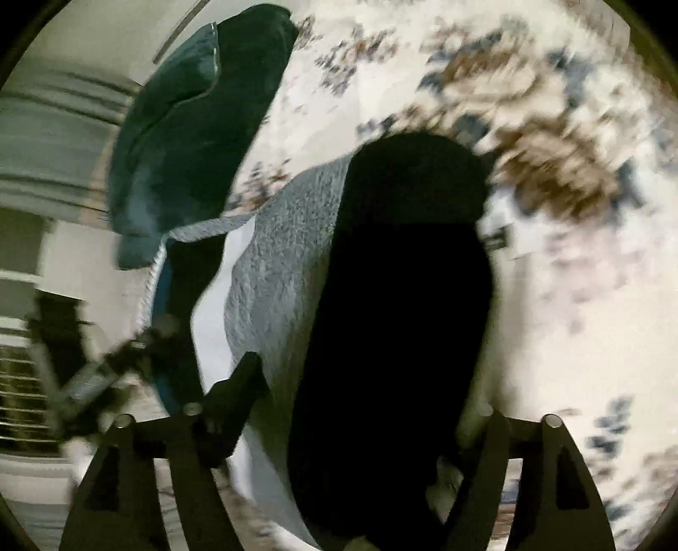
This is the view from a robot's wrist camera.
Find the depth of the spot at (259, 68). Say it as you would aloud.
forty-four centimetres

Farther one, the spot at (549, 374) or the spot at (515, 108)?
the spot at (515, 108)

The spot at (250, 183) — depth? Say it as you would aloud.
thirty-eight centimetres

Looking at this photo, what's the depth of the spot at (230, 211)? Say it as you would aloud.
forty-one centimetres

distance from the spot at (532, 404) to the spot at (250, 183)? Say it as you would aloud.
forty-five centimetres

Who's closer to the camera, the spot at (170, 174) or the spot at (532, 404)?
the spot at (532, 404)

